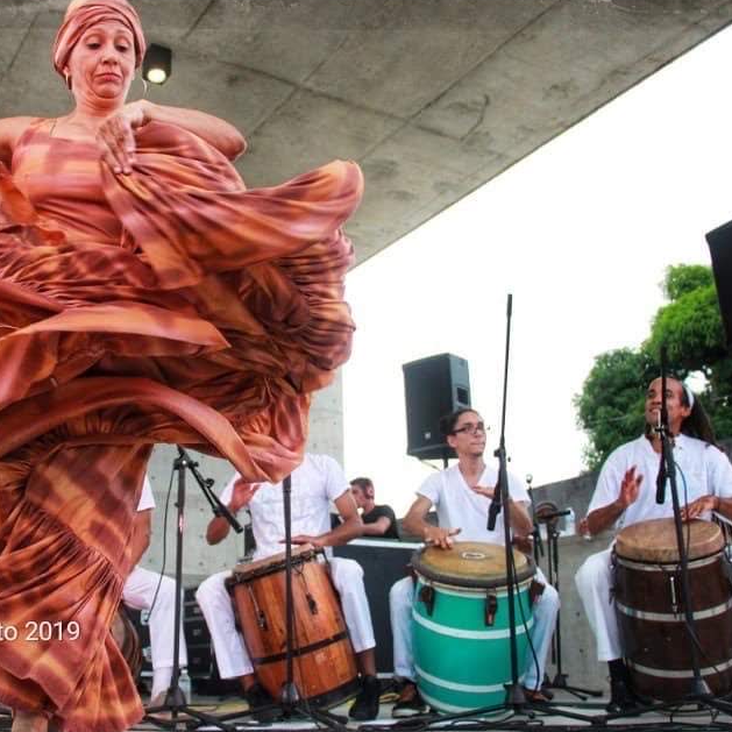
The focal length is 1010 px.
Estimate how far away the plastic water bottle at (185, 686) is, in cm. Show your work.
Edges: (183, 667), (185, 705)
Physical size ~ 20.1 cm
Apparent size = sqrt((185 - 183)**2 + (705 - 667)**2) = 38 px
Distance from the camera = focal length * physical size / apparent size = 1010 * 20.1 / 38 = 534.2 cm
